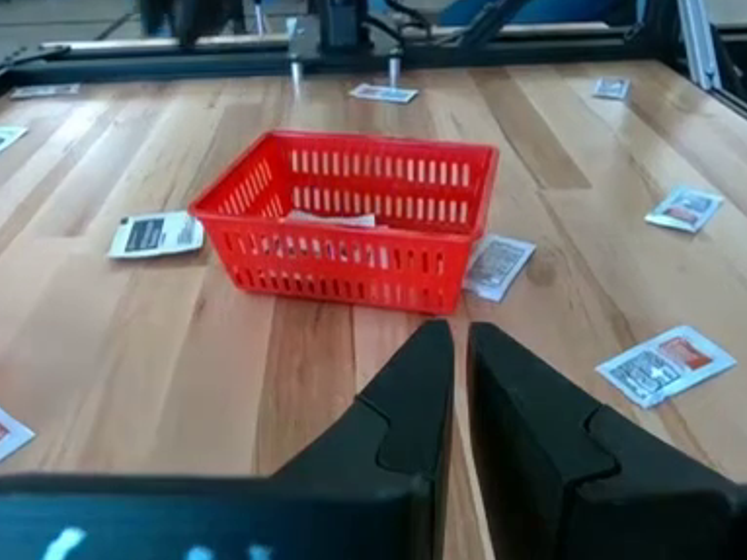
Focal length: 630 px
1. The red basket at (391, 266), left or right of the fingertips, and how much? Tell me briefly.
21 millimeters to the left, roughly.
2. Tell me the along-axis distance from the gripper's tips to the red basket at (391, 266). Tell me briefly.
About 198 millimeters.
